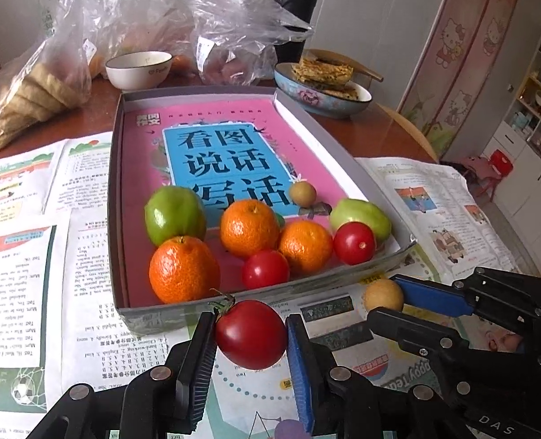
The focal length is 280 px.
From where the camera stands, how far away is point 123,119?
299 millimetres

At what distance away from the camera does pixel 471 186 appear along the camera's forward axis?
2293 millimetres

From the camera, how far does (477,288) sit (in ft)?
0.44

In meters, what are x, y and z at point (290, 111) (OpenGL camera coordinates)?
(0.029, 0.152, -0.364)

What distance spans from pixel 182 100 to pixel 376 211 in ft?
0.95

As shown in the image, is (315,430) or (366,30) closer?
(315,430)

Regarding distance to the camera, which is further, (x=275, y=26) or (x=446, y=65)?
(x=446, y=65)

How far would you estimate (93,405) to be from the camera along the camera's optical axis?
5.4cm

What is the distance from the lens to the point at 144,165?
247 millimetres

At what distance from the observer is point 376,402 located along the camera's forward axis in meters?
0.06

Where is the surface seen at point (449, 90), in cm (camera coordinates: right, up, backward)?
(130.0, 97.5, -153.0)

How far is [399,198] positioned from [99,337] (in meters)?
0.35

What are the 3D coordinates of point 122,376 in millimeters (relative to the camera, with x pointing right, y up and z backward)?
(-88, -92, -128)

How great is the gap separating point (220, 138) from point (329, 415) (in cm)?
29.4

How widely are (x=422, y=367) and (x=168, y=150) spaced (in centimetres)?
31.3

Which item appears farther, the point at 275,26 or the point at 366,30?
the point at 366,30

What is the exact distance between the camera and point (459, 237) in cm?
30.7

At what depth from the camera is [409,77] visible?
54.89 inches

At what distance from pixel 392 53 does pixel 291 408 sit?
1.69 m

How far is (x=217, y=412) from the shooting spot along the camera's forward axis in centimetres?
12.8

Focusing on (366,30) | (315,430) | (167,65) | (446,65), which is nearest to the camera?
(315,430)

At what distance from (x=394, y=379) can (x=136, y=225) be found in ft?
0.75

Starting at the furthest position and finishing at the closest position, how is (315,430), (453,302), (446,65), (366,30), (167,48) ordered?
(446,65)
(366,30)
(167,48)
(453,302)
(315,430)
